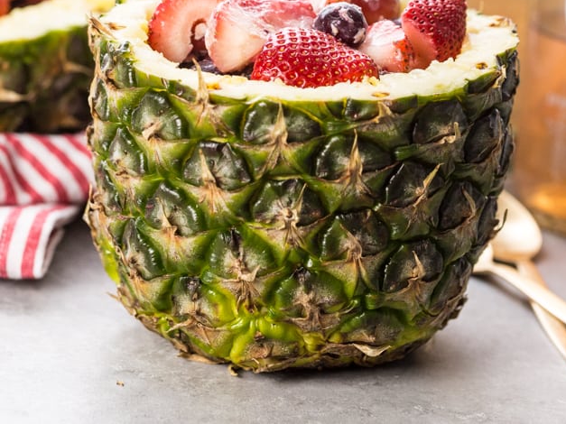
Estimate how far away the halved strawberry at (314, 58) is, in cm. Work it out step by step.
Endpoints: (251, 70), (378, 70)
Real span ≈ 3.8 cm
Span in pixels = 378 - 251 = 127 px
Focal length ≈ 2330 px
Depth = focal length · real span / span in pixels = 2330 · 3.8 / 127 = 69.7 cm
